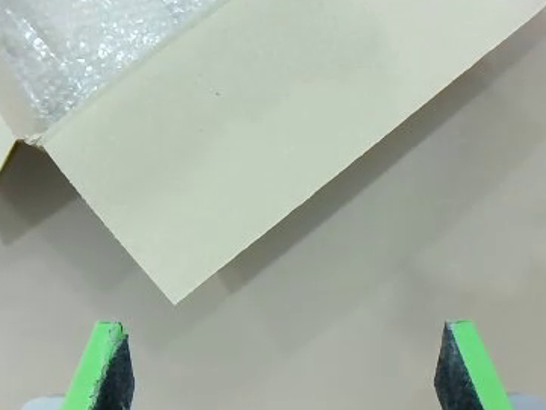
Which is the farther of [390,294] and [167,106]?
[390,294]

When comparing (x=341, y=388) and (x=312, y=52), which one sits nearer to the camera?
(x=312, y=52)

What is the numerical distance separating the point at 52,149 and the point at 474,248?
11.84 inches

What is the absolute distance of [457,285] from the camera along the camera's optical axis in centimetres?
38.8

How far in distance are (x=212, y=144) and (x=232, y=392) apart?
0.19 m

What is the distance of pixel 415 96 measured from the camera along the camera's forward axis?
1.017ft

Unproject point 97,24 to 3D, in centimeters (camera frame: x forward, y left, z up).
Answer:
(40.9, 14.1, 14.4)

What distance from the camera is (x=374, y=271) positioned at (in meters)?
0.39

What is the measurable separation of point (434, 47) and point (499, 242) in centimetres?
16.4

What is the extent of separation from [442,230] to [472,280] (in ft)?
0.15

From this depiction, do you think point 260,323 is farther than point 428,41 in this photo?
Yes

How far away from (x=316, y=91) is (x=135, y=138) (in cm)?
10.8

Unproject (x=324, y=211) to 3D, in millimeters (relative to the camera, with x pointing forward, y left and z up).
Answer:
(395, -37, -4)

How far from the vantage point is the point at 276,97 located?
0.31 meters

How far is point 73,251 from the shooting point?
39.7 cm

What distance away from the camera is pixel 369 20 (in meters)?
0.32

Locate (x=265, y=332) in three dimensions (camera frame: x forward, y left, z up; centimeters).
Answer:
(38.7, 0.6, -9.1)

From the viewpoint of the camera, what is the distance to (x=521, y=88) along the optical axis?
0.41 metres

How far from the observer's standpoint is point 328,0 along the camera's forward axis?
31.7cm

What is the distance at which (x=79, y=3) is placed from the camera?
411 mm

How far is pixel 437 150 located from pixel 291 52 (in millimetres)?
151
